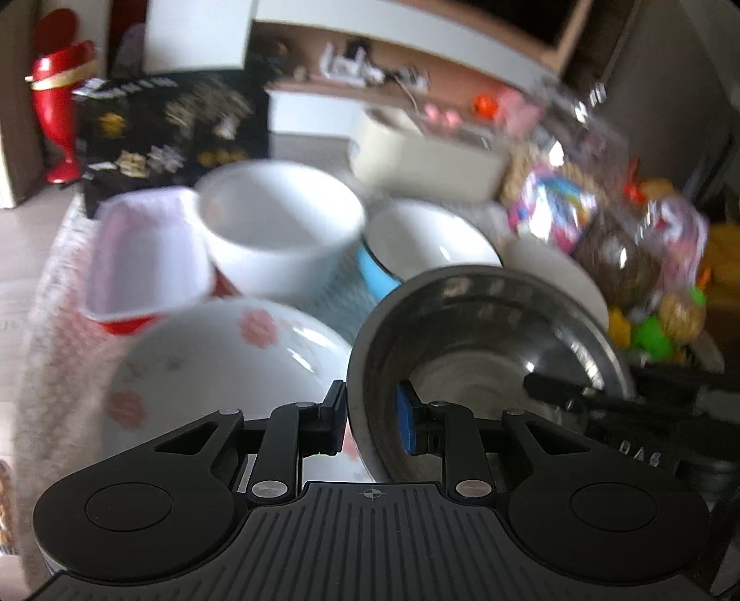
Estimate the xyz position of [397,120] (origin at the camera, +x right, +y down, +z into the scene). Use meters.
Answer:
(0.041, -0.291, 0.491)

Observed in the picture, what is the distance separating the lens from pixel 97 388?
7.78 inches

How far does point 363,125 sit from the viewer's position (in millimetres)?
443

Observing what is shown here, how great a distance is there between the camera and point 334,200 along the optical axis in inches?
12.65

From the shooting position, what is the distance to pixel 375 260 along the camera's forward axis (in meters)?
0.269

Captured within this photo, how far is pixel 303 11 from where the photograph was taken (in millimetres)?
1049

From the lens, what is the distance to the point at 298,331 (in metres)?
0.252

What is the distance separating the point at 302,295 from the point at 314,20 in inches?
58.02

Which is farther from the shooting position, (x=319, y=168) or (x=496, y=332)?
(x=319, y=168)

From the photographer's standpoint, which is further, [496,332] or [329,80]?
[329,80]

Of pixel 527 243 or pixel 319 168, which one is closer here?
pixel 527 243

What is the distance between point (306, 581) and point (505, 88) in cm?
245.2

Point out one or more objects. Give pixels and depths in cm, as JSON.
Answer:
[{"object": "white bowl", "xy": [282, 230], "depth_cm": 35.9}, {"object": "steel bowl", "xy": [485, 333], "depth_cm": 20.7}, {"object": "blue bowl", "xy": [416, 240], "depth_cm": 35.7}, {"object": "red tray", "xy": [143, 259], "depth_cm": 29.2}, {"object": "flowered plate", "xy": [208, 365], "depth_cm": 23.3}]

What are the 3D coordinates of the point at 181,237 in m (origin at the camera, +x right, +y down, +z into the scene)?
(-0.202, -0.072, 0.325)

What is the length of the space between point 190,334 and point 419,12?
170.2 cm

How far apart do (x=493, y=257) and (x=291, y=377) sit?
220 millimetres

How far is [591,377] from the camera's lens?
0.587 ft

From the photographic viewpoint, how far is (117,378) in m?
0.176
